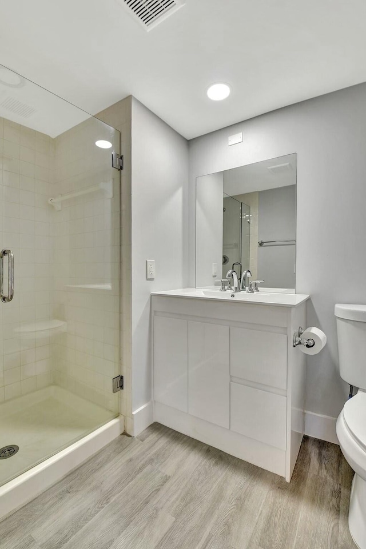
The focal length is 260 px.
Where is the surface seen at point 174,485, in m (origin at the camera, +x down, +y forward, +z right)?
(1.07, 1.30, -0.04)

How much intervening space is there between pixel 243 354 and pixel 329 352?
25.1 inches

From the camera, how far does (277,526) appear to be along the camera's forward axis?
1.09 metres

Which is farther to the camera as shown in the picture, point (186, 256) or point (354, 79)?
point (186, 256)

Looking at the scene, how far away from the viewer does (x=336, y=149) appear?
1602 mm

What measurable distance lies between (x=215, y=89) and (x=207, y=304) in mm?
1328

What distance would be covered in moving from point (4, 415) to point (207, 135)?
2.33m

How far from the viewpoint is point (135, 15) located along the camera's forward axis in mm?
1121

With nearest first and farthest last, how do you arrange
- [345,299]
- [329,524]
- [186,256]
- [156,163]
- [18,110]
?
[329,524] → [18,110] → [345,299] → [156,163] → [186,256]

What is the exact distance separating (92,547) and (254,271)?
168 cm

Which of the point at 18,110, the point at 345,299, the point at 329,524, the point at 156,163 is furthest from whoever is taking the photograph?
the point at 156,163

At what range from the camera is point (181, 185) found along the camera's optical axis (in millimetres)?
2156

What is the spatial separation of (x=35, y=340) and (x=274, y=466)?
1467 mm

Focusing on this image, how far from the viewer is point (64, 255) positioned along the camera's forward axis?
1530mm

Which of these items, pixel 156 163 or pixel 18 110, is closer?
pixel 18 110

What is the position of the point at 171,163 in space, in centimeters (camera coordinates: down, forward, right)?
(-88, 204, -9)

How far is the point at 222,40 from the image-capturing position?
125cm

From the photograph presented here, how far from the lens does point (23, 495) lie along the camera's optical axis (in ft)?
3.88

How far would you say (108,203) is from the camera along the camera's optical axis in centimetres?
170

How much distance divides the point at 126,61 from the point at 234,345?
167 centimetres

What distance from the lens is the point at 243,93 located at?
162 centimetres

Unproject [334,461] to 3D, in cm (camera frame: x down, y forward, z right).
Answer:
(107, 146, 86)
